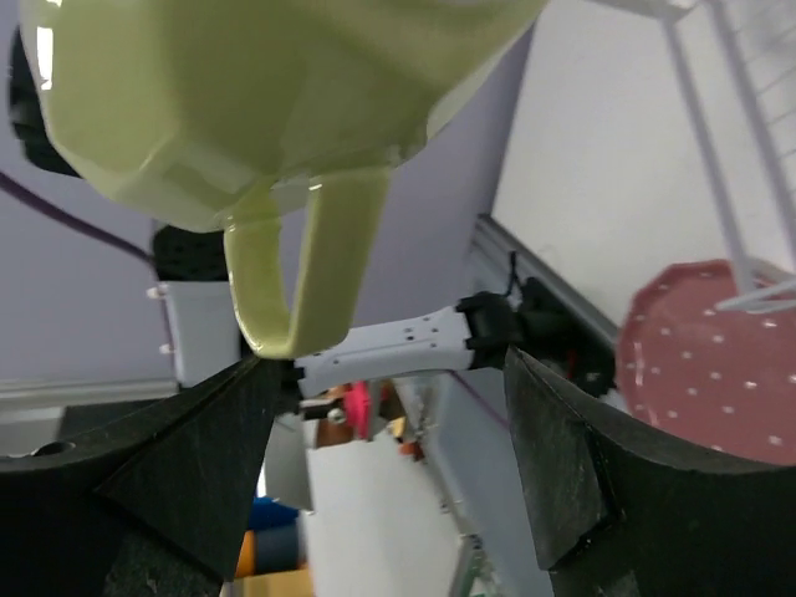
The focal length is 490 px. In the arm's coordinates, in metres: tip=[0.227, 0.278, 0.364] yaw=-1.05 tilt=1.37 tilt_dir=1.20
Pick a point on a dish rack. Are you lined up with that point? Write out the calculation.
Dish rack: pixel (755, 30)
Going straight down, the gripper lands: right of the image
Error right in the image: about -0.145 m
Error up in the image: about 0.232 m
Image right, in the arm's axes = (cos(yaw), sin(yaw)) = (cos(-1.05), sin(-1.05)) = (0.498, -0.867)
Image up, in the arm's axes = (-sin(yaw), cos(yaw)) = (0.867, 0.498)
Move = error right * image right + error up * image up = -0.145 * (0.498, -0.867) + 0.232 * (0.867, 0.498) = (0.129, 0.241) m
New position = tip + move = (0.227, 0.278) + (0.129, 0.241) = (0.356, 0.519) m
Length of the move = sqrt(0.129^2 + 0.241^2) = 0.273 m
Lined up (within 0.02 m)? 0.273 >= 0.02, so no
